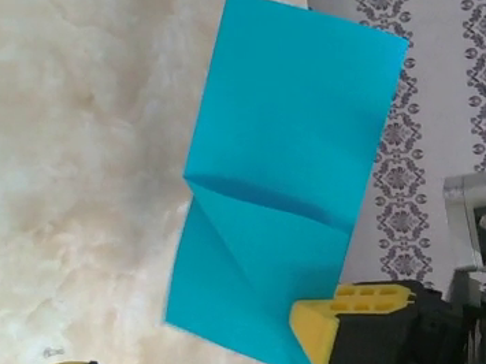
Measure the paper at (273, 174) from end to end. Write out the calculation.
Physical size: about 19.1 cm
Edge pixels: (224, 347), (319, 14)
Size in pixels = sqrt((319 - 224)^2 + (347 - 14)^2) = 346 px
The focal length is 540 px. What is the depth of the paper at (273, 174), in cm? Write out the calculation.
Distance from the camera = focal length * physical size / size in pixels = 540 * 19.1 / 346 = 29.8 cm
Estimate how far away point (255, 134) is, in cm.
28.4
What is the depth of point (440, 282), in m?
0.72
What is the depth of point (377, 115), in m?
0.27
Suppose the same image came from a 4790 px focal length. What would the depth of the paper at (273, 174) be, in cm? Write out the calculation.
Distance from the camera = focal length * physical size / size in pixels = 4790 * 19.1 / 346 = 264.4 cm
